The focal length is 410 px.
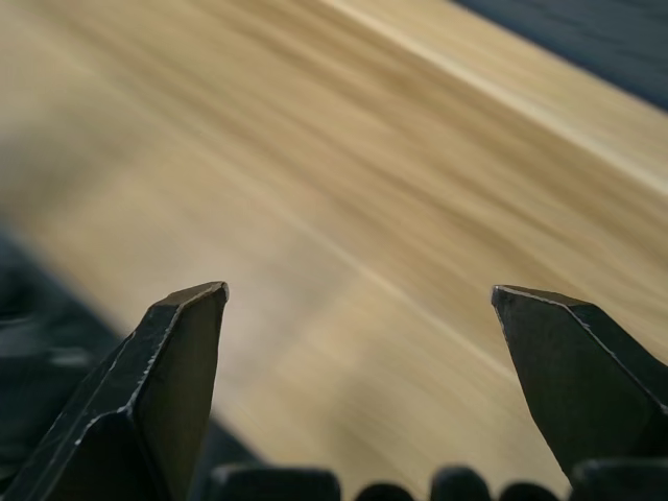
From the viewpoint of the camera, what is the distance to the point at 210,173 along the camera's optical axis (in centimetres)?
22.4

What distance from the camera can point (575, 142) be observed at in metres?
0.244

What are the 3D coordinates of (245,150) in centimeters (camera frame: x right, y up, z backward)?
(-4.7, 5.5, -23.1)

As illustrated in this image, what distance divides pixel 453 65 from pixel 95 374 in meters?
0.270

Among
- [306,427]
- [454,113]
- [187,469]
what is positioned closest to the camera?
[187,469]

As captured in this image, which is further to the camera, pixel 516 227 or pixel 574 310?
pixel 516 227

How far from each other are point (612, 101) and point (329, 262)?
0.211 m

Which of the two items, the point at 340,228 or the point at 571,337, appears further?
the point at 340,228

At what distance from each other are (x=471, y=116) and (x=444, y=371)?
153 millimetres

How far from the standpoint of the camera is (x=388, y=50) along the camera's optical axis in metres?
0.266

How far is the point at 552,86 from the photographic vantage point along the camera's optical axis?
26.1cm

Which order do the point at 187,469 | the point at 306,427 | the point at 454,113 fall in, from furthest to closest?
the point at 454,113 → the point at 306,427 → the point at 187,469

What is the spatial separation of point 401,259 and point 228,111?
133 millimetres

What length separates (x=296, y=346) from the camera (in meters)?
0.190

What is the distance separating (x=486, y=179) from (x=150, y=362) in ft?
0.694

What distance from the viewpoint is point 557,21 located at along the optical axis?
25.3 centimetres

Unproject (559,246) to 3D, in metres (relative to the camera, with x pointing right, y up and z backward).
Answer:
(0.121, 0.002, -0.215)

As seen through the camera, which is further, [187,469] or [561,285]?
[561,285]

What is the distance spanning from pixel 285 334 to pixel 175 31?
210mm

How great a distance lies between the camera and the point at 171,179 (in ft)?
0.727

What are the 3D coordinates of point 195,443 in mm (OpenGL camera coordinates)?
(-24, -35, -75)

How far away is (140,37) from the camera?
0.857ft

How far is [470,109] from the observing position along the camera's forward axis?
0.822 feet
